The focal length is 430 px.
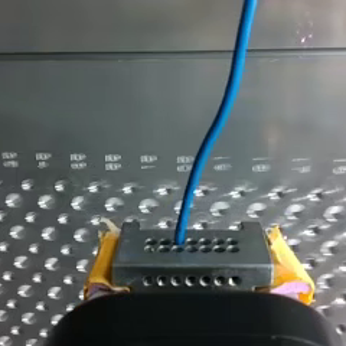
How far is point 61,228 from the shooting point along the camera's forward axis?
25.6 cm

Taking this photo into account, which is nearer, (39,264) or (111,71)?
(111,71)

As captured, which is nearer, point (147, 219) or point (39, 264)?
point (147, 219)

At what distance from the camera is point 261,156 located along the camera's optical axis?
223 mm

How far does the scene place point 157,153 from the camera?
232 mm

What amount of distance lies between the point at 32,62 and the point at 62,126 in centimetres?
3.5

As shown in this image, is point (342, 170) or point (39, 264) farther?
point (39, 264)

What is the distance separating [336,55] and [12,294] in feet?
0.765

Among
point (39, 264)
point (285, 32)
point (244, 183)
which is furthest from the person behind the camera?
point (39, 264)

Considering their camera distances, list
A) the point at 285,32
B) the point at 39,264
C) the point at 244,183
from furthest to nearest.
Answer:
the point at 39,264 > the point at 244,183 > the point at 285,32

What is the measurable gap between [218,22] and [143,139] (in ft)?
0.227

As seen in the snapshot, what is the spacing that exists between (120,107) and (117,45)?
0.031 meters

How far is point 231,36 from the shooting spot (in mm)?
208

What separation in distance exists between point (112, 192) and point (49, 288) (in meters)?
0.079

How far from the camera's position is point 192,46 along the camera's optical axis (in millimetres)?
213

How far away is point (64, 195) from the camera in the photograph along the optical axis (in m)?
0.249

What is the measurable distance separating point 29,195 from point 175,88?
0.347 feet

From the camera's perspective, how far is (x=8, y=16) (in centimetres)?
22.4

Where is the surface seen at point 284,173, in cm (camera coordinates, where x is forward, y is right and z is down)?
(22.3, 5.8, 0.0)

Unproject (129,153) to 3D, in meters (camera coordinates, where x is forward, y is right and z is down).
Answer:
(0.235, -0.024, -0.010)

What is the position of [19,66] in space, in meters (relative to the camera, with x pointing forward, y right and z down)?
(0.231, -0.080, -0.055)

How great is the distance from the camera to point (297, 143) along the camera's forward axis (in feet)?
0.713

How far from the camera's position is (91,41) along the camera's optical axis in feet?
0.723
